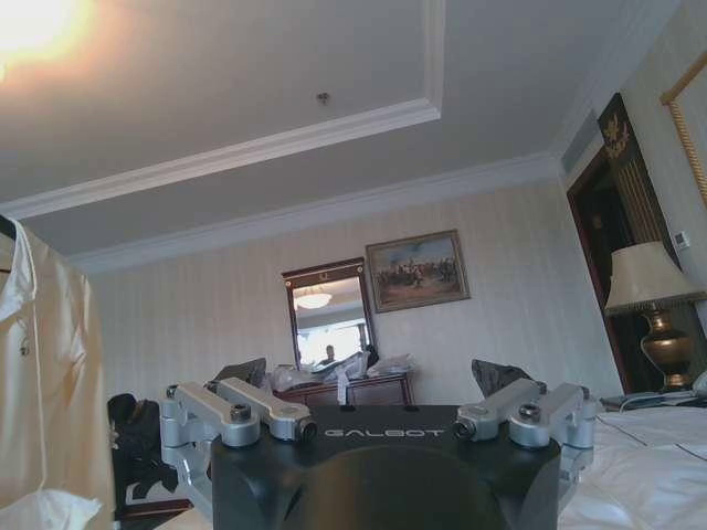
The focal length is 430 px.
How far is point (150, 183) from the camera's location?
325.8 centimetres

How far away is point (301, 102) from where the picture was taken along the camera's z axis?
2.780m

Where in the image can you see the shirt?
[39, 374]

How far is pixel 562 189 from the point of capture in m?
3.690

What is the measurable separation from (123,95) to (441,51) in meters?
1.823

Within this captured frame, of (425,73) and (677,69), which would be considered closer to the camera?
(677,69)

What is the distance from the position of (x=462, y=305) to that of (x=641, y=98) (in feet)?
6.280

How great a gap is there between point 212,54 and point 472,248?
250.2 centimetres

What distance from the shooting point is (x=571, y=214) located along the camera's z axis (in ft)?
11.915

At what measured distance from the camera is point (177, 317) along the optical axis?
4.100 m

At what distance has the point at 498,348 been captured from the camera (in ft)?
11.552

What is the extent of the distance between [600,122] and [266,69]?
7.014 ft

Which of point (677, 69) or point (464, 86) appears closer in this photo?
point (677, 69)

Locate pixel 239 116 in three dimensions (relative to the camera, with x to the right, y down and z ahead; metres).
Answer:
(-0.720, -0.998, 2.824)

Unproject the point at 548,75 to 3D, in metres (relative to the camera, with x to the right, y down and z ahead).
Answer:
(1.257, -1.217, 2.700)

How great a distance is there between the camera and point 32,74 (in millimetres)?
2229

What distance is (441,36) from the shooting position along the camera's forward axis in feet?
7.331
